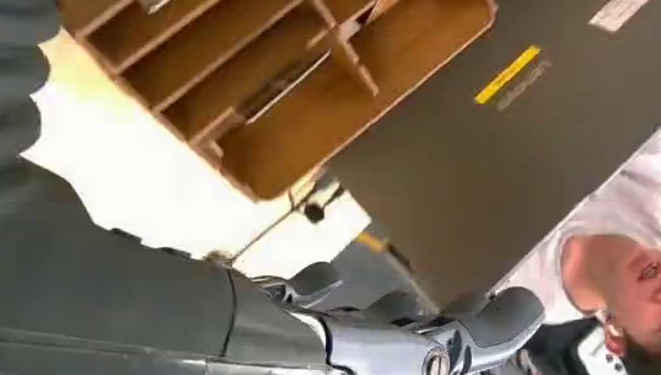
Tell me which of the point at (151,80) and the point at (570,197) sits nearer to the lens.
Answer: Pretty sure it's the point at (151,80).
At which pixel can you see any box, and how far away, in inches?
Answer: (285,15), 12 inches
